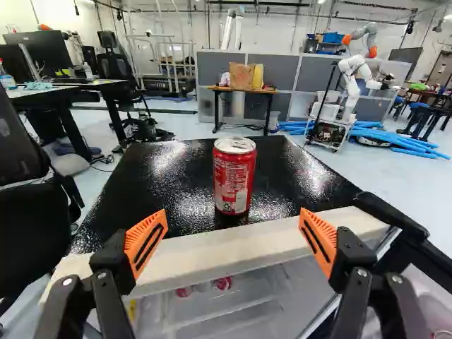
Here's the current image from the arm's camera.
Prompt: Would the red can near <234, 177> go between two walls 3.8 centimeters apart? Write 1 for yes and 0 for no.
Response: 0

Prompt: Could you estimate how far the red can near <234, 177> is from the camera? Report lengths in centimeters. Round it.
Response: Roughly 21 centimeters from the viewpoint.

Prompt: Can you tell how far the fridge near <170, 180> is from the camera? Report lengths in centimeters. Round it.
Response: The fridge near <170, 180> sits about 32 centimeters away.

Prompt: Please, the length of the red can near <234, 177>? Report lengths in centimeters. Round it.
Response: Estimated 11 centimeters.

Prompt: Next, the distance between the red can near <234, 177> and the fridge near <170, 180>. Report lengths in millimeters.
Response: roughly 164 millimeters

